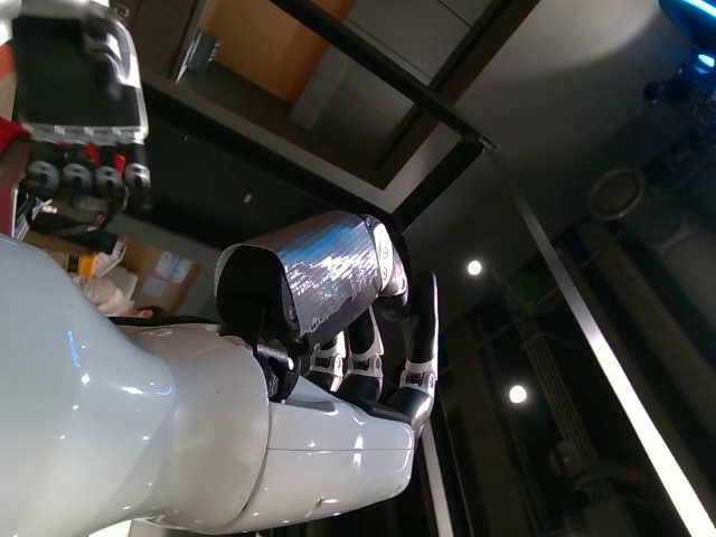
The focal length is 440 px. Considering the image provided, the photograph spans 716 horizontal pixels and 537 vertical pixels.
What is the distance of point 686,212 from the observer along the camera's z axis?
2.81 metres

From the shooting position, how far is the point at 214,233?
3.52 m

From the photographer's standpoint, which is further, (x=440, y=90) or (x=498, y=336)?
(x=498, y=336)

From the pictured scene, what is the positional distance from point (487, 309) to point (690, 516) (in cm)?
370.6

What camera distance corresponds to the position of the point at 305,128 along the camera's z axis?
9.761 ft

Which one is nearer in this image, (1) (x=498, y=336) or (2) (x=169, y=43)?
(2) (x=169, y=43)

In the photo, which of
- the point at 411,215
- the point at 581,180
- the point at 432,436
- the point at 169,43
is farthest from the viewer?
the point at 581,180

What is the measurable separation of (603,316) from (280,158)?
2.93m

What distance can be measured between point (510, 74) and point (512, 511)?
9.938 feet

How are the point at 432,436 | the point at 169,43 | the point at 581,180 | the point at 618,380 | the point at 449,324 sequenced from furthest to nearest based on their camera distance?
the point at 449,324 → the point at 581,180 → the point at 169,43 → the point at 432,436 → the point at 618,380

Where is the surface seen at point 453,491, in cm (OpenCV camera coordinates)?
(13.4, 32.4, 64.2)

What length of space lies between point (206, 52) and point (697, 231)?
317.9cm

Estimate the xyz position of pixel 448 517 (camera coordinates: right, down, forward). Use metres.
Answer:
(0.120, 0.344, 0.609)

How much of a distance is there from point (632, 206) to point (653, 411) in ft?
4.14

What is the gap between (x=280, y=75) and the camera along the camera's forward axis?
284.2cm

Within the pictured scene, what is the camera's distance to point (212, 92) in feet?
8.56

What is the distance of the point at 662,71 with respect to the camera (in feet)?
8.50

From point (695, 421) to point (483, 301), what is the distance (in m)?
1.87

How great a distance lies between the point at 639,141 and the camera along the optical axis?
2927 mm

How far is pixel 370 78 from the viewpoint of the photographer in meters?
2.78

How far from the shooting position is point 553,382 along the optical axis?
3.27 meters

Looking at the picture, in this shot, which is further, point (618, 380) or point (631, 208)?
point (631, 208)

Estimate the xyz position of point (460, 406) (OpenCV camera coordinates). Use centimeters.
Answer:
(88.1, 121.9, 393.9)
